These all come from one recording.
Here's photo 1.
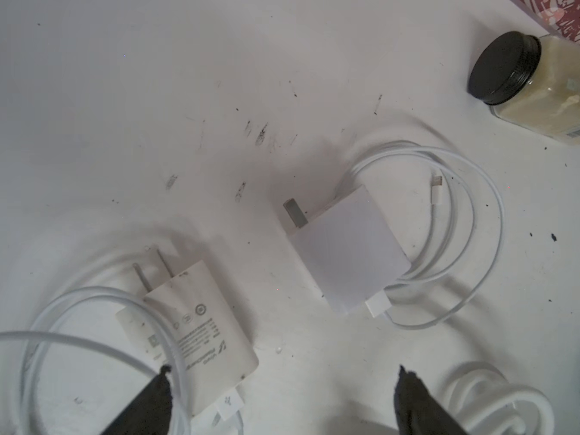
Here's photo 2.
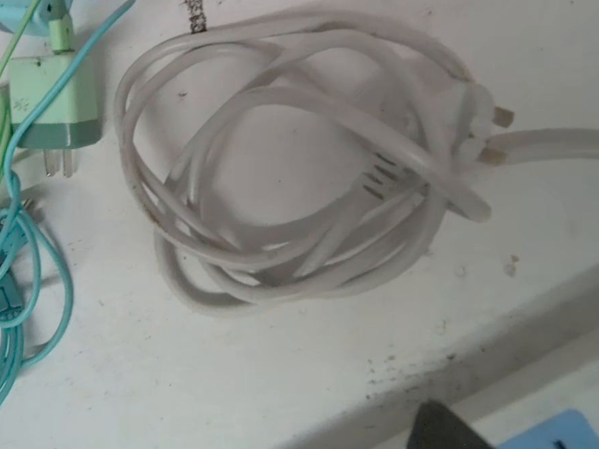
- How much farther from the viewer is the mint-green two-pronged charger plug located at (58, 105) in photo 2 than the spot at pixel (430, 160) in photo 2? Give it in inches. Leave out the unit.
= 1.8
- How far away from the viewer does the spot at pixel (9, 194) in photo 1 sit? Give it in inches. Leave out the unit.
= 5.7
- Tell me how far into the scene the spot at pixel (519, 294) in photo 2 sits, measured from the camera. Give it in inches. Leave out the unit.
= 8.0
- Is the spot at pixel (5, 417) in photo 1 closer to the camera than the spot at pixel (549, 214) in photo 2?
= yes
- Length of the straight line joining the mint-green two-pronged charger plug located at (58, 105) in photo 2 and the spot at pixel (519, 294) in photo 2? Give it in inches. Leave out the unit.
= 8.4
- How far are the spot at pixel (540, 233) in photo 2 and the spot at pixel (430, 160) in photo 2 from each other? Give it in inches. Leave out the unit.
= 3.0
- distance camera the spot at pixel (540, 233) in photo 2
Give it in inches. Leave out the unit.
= 8.1
